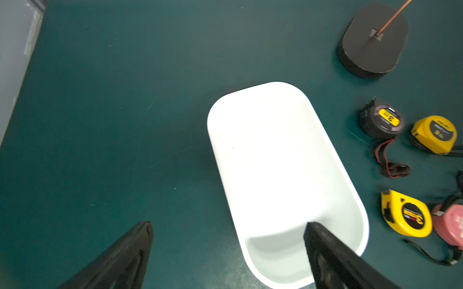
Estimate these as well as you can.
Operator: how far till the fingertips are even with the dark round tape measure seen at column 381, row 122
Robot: About 0.198 meters
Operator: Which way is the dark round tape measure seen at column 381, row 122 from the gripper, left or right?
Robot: Right
